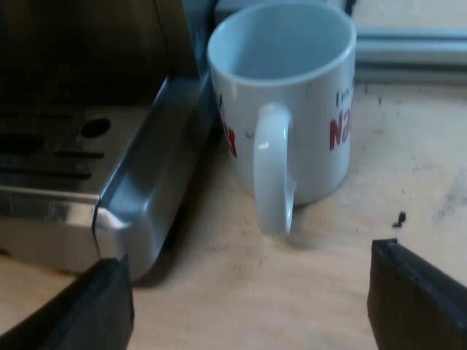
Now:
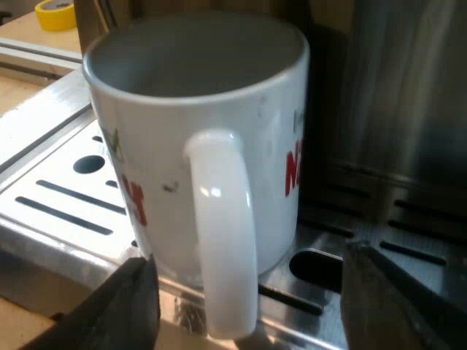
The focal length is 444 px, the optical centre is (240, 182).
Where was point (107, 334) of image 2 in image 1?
on the gripper
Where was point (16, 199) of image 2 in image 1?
out of view
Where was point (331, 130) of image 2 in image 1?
[16, 38]
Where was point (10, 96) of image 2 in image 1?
out of view
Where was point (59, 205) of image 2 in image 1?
out of view
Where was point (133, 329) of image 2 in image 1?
on the gripper
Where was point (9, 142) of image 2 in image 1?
out of view
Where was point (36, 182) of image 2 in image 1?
out of view
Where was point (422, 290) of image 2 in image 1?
on the gripper
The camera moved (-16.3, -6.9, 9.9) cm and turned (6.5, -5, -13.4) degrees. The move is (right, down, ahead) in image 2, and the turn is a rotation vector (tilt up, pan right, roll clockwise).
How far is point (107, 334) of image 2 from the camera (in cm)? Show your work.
Match in image 1: it moves with the camera, so can't triangulate
Estimated depth ≈ 8.7 cm
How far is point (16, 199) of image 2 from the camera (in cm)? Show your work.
Match in image 1: out of view, so can't triangulate
Estimated depth ≈ 25.3 cm
